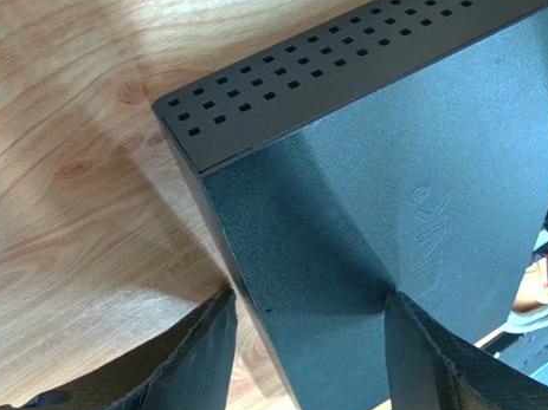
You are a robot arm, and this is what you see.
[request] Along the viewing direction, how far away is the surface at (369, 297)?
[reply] 0.141 metres
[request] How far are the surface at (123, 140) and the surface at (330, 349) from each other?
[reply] 0.087 metres
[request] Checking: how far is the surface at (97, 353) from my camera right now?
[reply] 0.137 metres
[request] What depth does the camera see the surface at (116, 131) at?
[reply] 0.100 metres
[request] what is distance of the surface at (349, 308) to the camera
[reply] 0.141 metres
